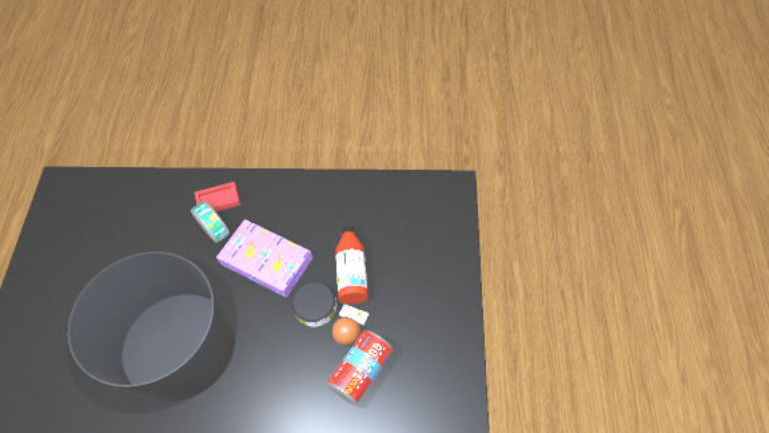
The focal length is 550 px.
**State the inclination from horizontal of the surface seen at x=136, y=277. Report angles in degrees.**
86

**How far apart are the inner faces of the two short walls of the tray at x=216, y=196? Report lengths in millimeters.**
71

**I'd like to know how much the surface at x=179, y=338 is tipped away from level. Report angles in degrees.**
0

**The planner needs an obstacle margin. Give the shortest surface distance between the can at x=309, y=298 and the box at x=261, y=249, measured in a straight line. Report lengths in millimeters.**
19

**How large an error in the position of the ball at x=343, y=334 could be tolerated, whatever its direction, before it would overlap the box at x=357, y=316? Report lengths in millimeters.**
9

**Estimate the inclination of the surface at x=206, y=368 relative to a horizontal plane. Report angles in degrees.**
86

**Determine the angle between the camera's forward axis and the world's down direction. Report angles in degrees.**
31

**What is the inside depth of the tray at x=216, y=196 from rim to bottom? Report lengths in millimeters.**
9

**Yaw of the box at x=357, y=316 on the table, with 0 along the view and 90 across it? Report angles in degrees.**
63

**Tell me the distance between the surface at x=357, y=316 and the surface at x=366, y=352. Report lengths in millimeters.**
109

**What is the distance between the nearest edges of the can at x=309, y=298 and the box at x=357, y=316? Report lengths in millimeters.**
9

